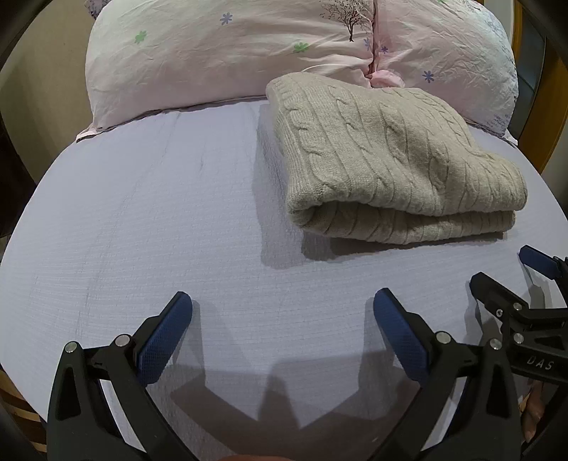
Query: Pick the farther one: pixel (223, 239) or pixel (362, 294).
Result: pixel (223, 239)
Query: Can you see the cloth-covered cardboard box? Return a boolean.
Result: False
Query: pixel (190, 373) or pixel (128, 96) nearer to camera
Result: pixel (190, 373)
